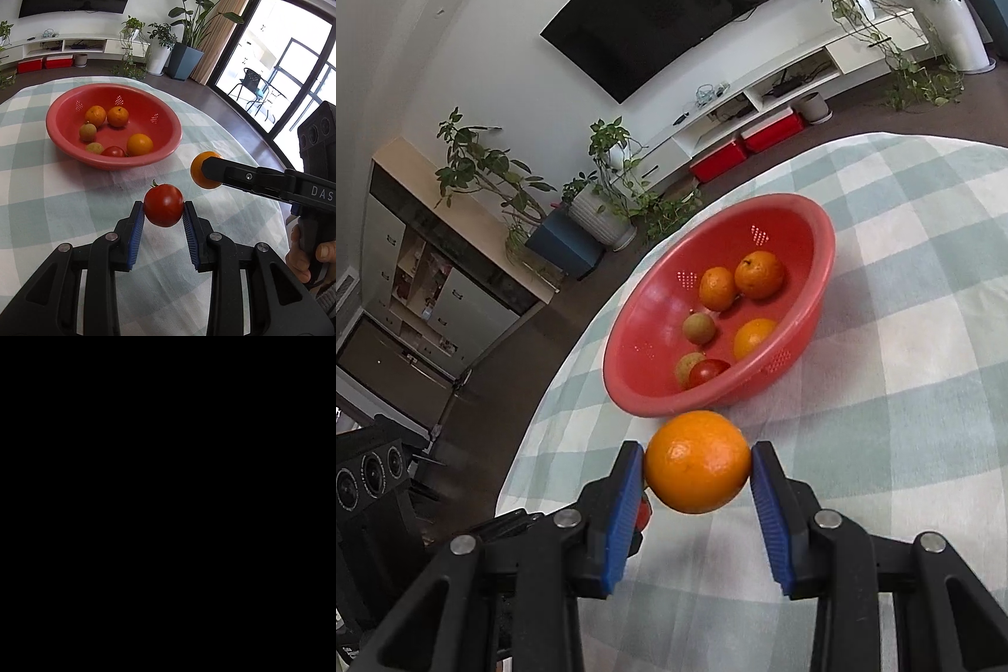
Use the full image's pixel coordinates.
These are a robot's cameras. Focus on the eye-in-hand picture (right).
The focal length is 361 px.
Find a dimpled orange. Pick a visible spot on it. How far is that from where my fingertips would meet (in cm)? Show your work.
Where the fingertips would meet: pixel (698, 460), depth: about 12.9 cm
Dimpled orange: pixel (697, 462), depth: about 10.9 cm
Forward = object depth - fingertip depth = 10.9 - 12.9 = -2.0 cm
Right of the fingertips: about -0.1 cm
Down from the fingertips: about -0.5 cm
Total distance = sqrt(forward^2 + right^2 + down^2) = sqrt((-2.0)^2 + (-0.1)^2 + (-0.5)^2) = 2.1 cm
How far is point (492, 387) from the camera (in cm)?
301.7
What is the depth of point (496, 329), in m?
3.650
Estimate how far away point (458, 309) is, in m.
3.444
